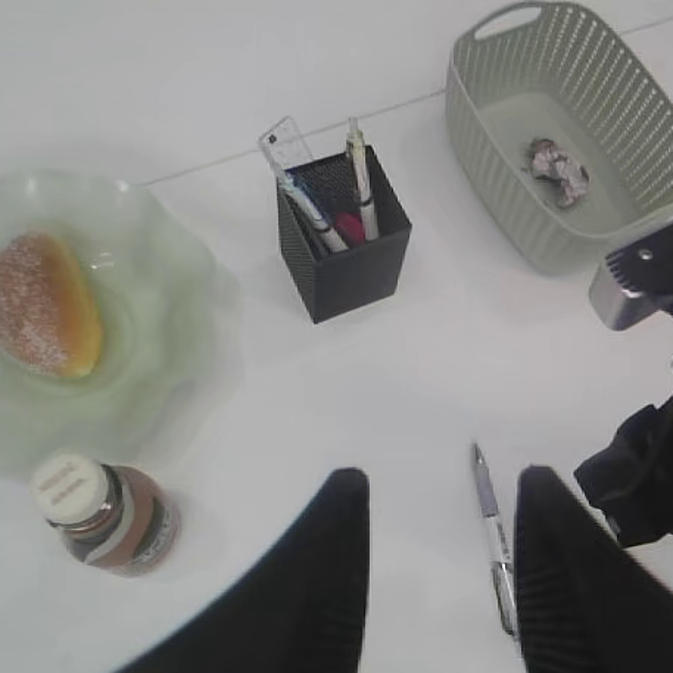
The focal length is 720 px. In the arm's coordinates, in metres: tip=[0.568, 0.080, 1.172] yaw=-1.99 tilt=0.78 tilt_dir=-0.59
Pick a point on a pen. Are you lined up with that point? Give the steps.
Pen: at (492, 552)
Where the gripper would land if lowered straight down: (336, 607)
Gap right in the picture ≈ 0.108 m
Gap up in the picture ≈ 0.037 m
Picture right, in the arm's axes = (cos(yaw), sin(yaw)) = (cos(-1.99), sin(-1.99)) = (-0.407, -0.913)
Picture up, in the arm's axes = (-sin(yaw), cos(yaw)) = (0.913, -0.407)
Move = gap right * picture right + gap up * picture up = 0.108 * (-0.407, -0.913) + 0.037 * (0.913, -0.407) = (-0.010, -0.114) m
Target = tip + move = (0.568, 0.080) + (-0.010, -0.114) = (0.558, -0.034) m
Length of the move = sqrt((-0.010)^2 + (-0.114)^2) = 0.114 m
Lined up (within 0.02 m)? 0.114 >= 0.02, so no
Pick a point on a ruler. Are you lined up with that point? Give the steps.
Ruler: at (286, 164)
Where the gripper would land if lowered straight down: (336, 607)
Gap right in the picture ≈ -0.056 m
Gap up in the picture ≈ 0.272 m
Picture right, in the arm's axes = (cos(yaw), sin(yaw)) = (cos(-1.99), sin(-1.99)) = (-0.407, -0.913)
Picture up, in the arm's axes = (-sin(yaw), cos(yaw)) = (0.913, -0.407)
Move = gap right * picture right + gap up * picture up = -0.056 * (-0.407, -0.913) + 0.272 * (0.913, -0.407) = (0.271, -0.060) m
Target = tip + move = (0.568, 0.080) + (0.271, -0.060) = (0.839, 0.020) m
Length of the move = sqrt(0.271^2 + (-0.060)^2) = 0.278 m
Lined up (within 0.02 m)? 0.278 >= 0.02, so no
